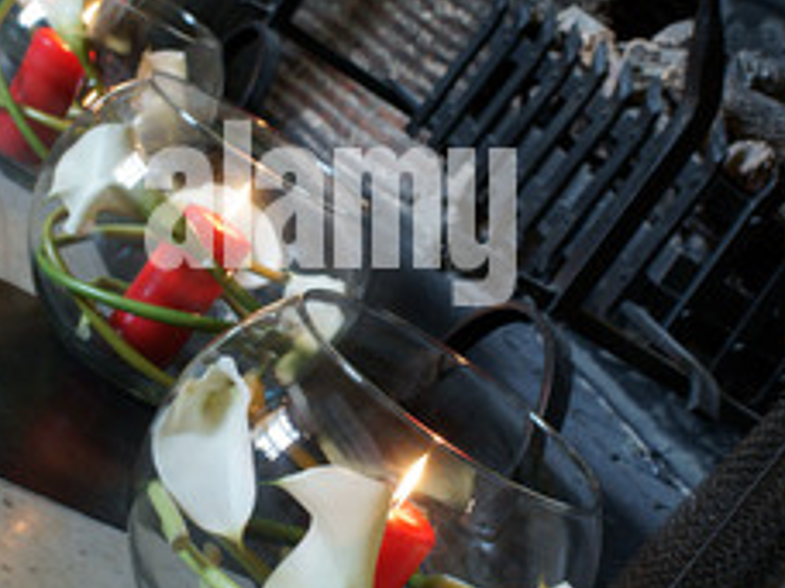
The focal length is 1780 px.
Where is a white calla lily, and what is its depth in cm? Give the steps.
Pixel: (208, 448)
Opposite edges: (204, 373), (215, 534)
Size in the image = sqrt((215 - 204)^2 + (534 - 373)^2) = 161 px
Actual size ≈ 8.7 cm
Depth = focal length * actual size / size in the image = 1780 * 8.7 / 161 = 96.2 cm
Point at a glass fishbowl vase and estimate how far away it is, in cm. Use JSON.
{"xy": [359, 534], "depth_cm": 87.9}
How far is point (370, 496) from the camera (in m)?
0.882
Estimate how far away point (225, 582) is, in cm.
93.5
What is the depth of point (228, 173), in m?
1.178
